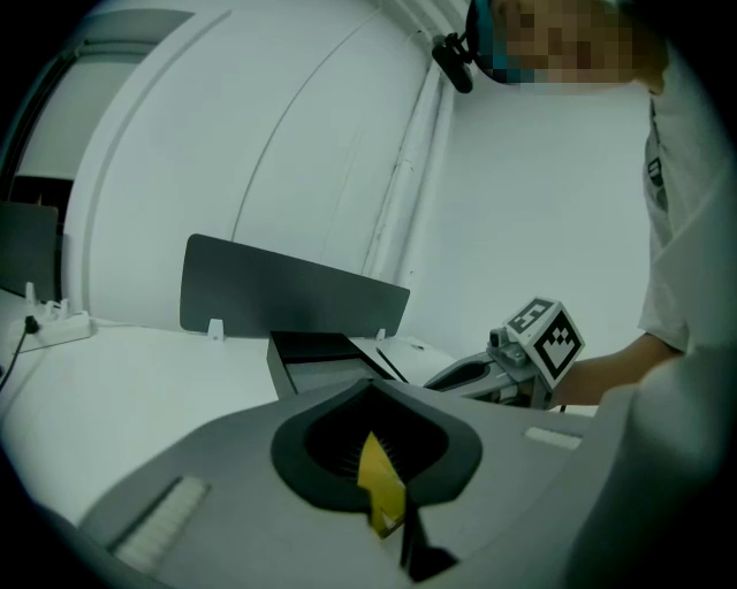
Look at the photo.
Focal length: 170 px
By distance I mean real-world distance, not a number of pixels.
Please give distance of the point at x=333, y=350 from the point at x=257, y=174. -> ~55.4 centimeters
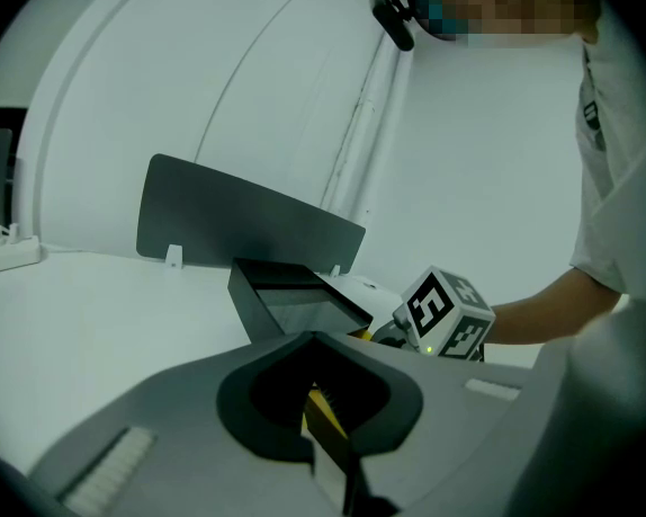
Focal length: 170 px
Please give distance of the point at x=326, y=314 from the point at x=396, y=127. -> ~122.5 centimeters
